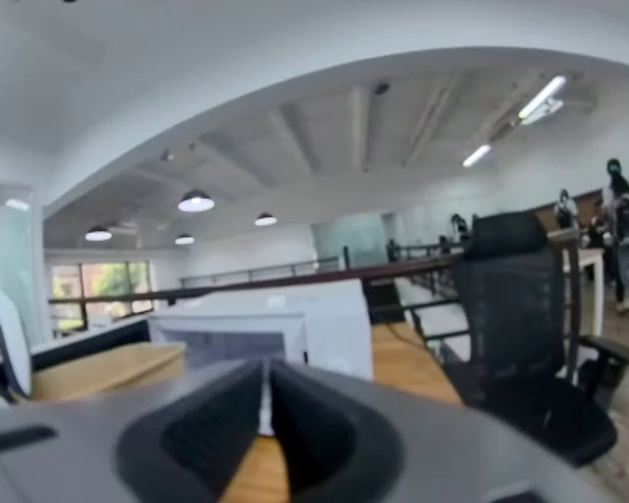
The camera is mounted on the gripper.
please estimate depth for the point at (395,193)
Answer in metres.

5.92 m

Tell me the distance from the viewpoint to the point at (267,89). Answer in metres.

1.24 m

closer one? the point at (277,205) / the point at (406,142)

The point at (406,142)

